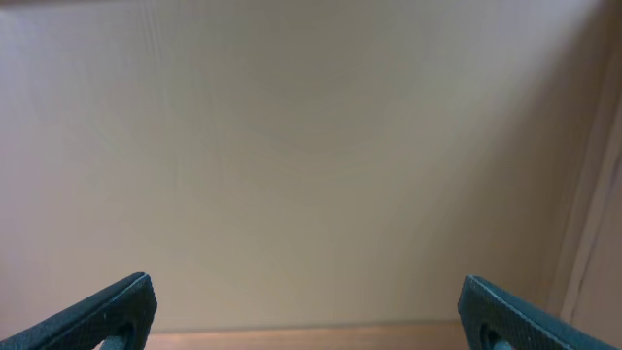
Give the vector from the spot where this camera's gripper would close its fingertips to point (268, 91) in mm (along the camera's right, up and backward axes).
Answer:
(-72, 184, -481)

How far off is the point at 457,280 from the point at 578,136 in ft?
1.25

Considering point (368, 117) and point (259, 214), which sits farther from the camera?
point (259, 214)

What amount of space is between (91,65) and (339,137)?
0.47 m

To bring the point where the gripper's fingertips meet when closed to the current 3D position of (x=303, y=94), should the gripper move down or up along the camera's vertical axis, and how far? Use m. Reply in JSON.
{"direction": "up", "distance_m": 0.179}

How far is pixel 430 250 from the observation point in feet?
2.27

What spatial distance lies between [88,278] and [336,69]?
0.73m

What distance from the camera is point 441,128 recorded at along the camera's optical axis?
59.4cm

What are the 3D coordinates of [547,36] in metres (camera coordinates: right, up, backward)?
(0.409, 0.235, -0.533)

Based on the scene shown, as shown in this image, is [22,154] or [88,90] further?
[22,154]

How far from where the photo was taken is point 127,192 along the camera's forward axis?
65.4 centimetres

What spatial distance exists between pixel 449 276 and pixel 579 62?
485 mm

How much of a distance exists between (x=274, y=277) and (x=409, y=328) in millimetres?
349

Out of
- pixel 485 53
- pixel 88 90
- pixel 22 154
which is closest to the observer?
pixel 485 53

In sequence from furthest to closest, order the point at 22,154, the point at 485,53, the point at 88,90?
the point at 22,154
the point at 88,90
the point at 485,53

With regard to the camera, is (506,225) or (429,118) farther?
(506,225)

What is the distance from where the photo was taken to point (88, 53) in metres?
0.56

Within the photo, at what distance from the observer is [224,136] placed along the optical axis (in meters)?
0.61

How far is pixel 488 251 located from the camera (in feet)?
2.26

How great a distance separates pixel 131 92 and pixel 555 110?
2.575 ft

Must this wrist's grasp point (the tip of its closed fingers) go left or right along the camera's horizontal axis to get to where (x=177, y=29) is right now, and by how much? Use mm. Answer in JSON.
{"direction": "left", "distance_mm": 226}

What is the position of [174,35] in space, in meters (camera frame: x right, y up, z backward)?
(-0.232, 0.240, -0.544)

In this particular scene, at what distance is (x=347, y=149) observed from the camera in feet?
2.01

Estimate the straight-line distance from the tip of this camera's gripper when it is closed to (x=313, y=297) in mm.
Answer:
694

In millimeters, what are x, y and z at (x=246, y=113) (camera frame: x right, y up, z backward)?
(-116, 113, -590)

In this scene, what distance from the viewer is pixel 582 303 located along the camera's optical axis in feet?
2.23

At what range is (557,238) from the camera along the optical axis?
67.1 cm
